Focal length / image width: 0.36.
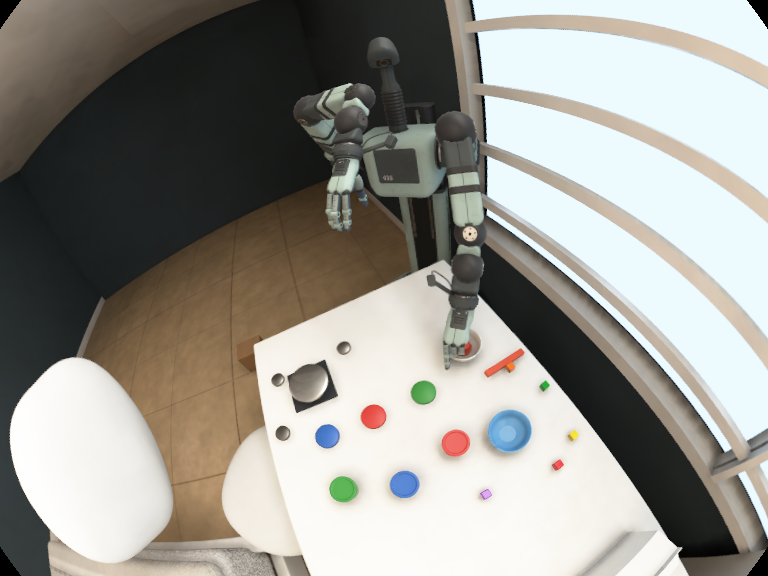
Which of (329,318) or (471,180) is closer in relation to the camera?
(471,180)

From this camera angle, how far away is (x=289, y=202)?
11.045 ft

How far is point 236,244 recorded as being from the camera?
2.900m

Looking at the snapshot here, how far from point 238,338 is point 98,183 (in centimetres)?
320.4

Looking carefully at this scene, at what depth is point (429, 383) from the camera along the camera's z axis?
2.051ft

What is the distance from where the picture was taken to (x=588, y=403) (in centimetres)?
88.9

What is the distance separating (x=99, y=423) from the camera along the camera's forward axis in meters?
0.344

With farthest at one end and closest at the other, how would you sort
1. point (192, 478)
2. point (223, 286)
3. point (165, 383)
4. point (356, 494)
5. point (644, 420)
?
point (223, 286), point (165, 383), point (192, 478), point (644, 420), point (356, 494)

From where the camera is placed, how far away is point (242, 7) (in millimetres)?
1716

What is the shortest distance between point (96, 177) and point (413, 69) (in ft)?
13.257

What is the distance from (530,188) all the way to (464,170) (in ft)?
1.479

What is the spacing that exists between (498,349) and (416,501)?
41.5cm

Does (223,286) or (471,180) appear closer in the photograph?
(471,180)

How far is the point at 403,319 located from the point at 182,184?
3.613 meters

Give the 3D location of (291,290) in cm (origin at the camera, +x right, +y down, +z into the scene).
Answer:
(-73.0, 2.0, 212.4)

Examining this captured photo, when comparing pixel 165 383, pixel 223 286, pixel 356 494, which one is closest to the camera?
pixel 356 494

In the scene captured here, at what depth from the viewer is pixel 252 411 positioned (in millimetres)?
1431

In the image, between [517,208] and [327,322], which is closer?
[327,322]

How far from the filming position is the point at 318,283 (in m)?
2.118

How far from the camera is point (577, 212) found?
0.650 meters

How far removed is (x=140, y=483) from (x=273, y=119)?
3.633 meters

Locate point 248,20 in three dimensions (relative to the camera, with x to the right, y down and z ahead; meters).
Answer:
(-1.556, -3.072, 1.868)

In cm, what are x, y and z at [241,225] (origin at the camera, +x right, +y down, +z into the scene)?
(-184.9, -81.1, 323.9)
